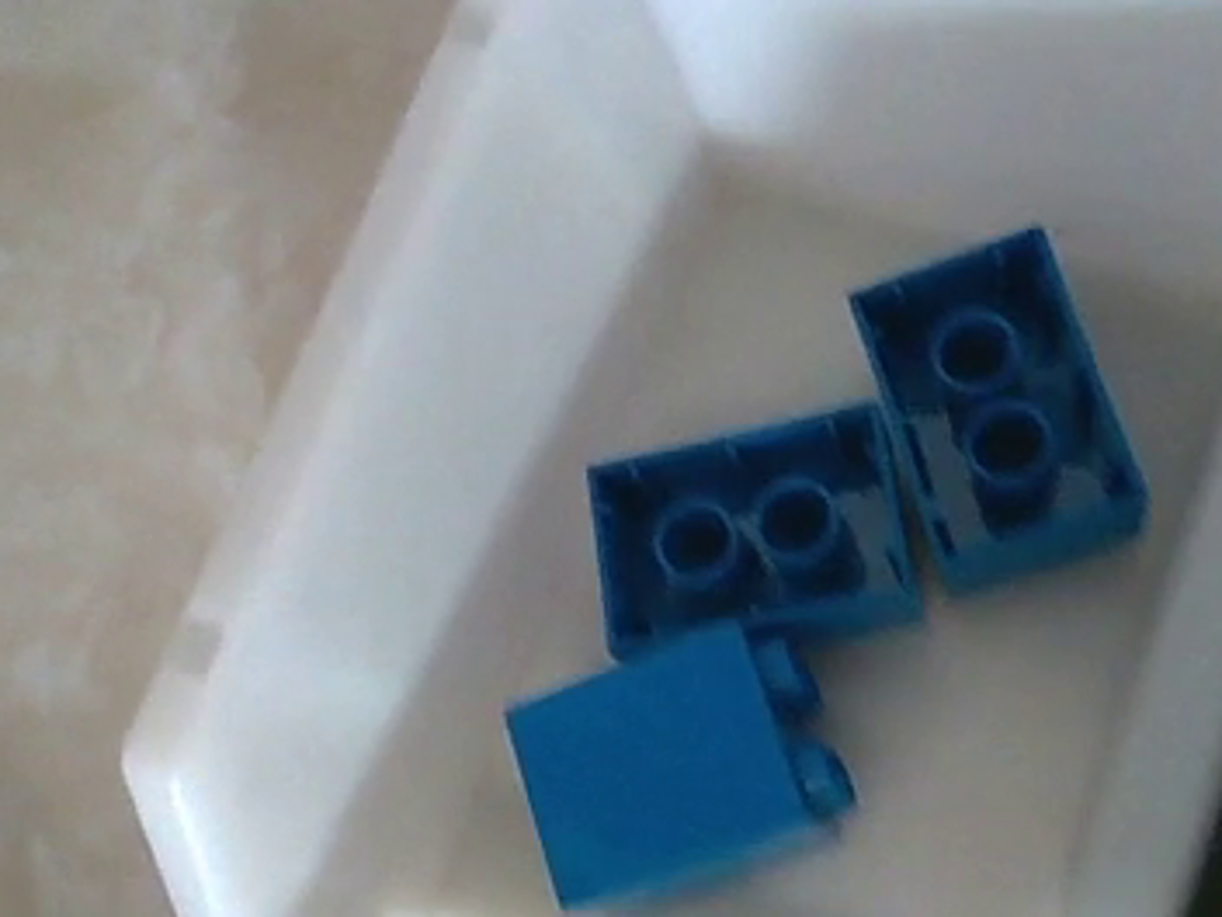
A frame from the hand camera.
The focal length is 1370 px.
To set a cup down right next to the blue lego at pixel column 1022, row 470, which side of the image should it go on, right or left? right
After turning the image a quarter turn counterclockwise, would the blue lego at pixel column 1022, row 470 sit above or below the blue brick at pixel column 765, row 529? above
